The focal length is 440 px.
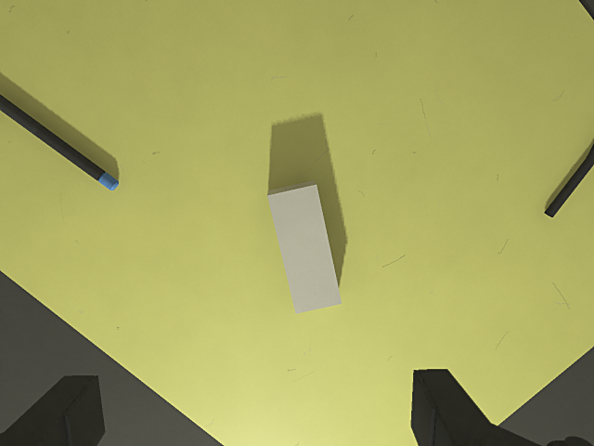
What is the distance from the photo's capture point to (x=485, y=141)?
0.27 meters

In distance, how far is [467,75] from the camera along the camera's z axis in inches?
10.18

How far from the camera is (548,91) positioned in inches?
10.33

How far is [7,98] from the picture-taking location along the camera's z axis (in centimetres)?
25.2

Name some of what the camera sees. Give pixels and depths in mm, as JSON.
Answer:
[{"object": "pen", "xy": [58, 144], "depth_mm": 252}, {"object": "block", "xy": [304, 246], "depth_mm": 261}]

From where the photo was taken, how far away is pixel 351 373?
30.2 centimetres

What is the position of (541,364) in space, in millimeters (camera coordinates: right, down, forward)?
(170, 99, 306)

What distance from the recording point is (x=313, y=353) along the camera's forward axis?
29.7 cm

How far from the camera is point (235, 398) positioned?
0.30 m

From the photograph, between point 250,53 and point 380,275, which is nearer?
point 250,53

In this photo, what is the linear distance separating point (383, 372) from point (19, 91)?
28.7 cm

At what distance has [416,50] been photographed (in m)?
0.25

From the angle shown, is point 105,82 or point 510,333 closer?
point 105,82

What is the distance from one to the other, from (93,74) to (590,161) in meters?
0.30

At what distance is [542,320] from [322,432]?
171 millimetres

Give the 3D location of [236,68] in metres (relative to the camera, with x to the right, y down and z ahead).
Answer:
(-0.035, -0.089, 0.253)

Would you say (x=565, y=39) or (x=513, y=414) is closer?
(x=565, y=39)

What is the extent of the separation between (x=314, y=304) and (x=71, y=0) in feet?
0.72
